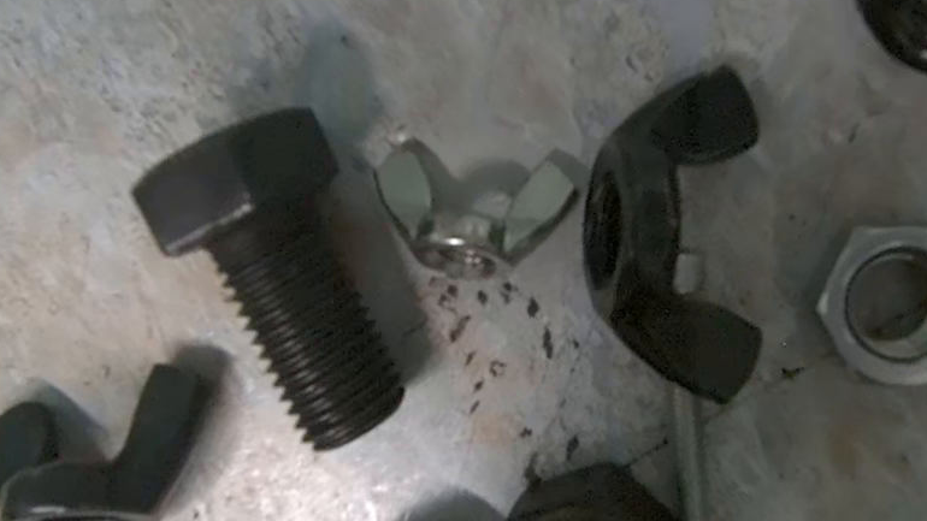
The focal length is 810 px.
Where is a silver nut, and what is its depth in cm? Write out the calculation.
Position in the image: (899, 307)
Edges: (901, 226), (901, 385)
Size in the image = 385 − 226 = 159 px
True size ≈ 1.9 cm
Distance = focal length × true size ÷ size in the image = 810 × 1.9 ÷ 159 = 9.7 cm
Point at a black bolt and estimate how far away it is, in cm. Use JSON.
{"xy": [225, 197], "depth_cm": 9.6}
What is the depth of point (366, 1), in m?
0.115
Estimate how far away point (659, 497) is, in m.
0.113
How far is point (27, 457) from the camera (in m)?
0.122
